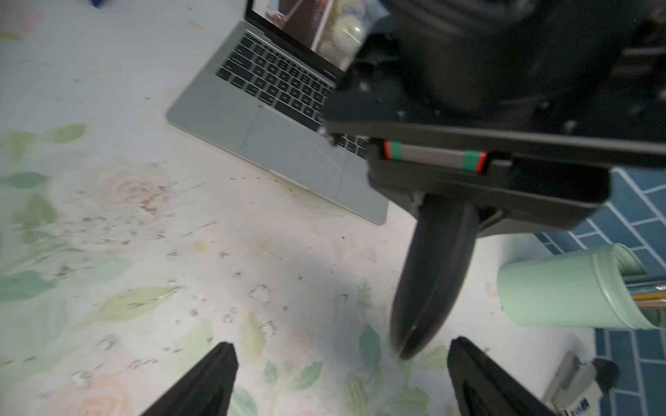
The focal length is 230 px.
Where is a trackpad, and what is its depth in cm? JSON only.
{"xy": [283, 146], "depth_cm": 32.9}
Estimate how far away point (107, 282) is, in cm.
20.9
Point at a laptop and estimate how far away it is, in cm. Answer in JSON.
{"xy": [253, 100], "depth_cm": 33.9}
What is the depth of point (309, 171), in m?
0.332
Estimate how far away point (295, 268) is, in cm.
28.2
